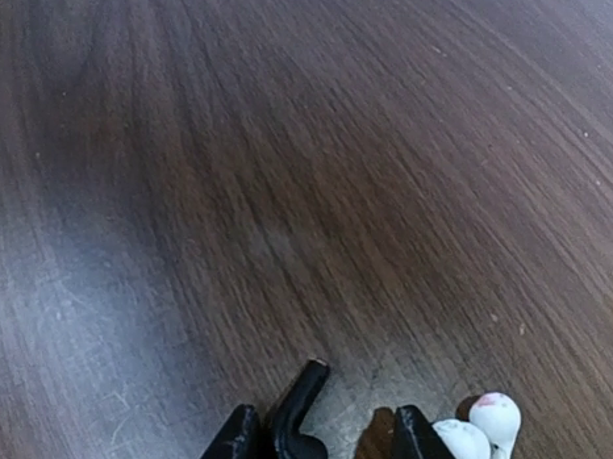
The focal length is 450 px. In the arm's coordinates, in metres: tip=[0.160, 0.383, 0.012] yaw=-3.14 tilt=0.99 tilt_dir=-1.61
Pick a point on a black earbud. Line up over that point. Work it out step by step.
Black earbud: at (295, 457)
Spot straight below the gripper: (327, 430)
Error right in the image ≈ -0.008 m
Error up in the image ≈ -0.006 m
Image right, in the arm's axes = (cos(yaw), sin(yaw)) = (cos(-3.14), sin(-3.14)) = (-1.000, -0.002)
Image up, in the arm's axes = (-sin(yaw), cos(yaw)) = (0.002, -1.000)
Move = error right * image right + error up * image up = -0.008 * (-1.000, -0.002) + (-0.006) * (0.002, -1.000) = (0.008, 0.006) m
Target = tip + move = (0.160, 0.383) + (0.008, 0.006) = (0.168, 0.389) m
Distance to move = sqrt(0.008^2 + 0.006^2) = 0.010 m
Lined up before moving (within 0.02 m)? 0.010 < 0.02, so yes
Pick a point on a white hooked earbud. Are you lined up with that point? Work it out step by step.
White hooked earbud: at (482, 443)
Spot straight below the gripper: (327, 430)
Error right in the image ≈ 0.036 m
Error up in the image ≈ -0.006 m
Image right, in the arm's axes = (cos(yaw), sin(yaw)) = (cos(-3.14), sin(-3.14)) = (-1.000, -0.002)
Image up, in the arm's axes = (-sin(yaw), cos(yaw)) = (0.002, -1.000)
Move = error right * image right + error up * image up = 0.036 * (-1.000, -0.002) + (-0.006) * (0.002, -1.000) = (-0.036, 0.006) m
Target = tip + move = (0.160, 0.383) + (-0.036, 0.006) = (0.124, 0.389) m
Distance to move = sqrt((-0.036)^2 + 0.006^2) = 0.036 m
Lined up (within 0.02 m)? 0.036 >= 0.02, so no
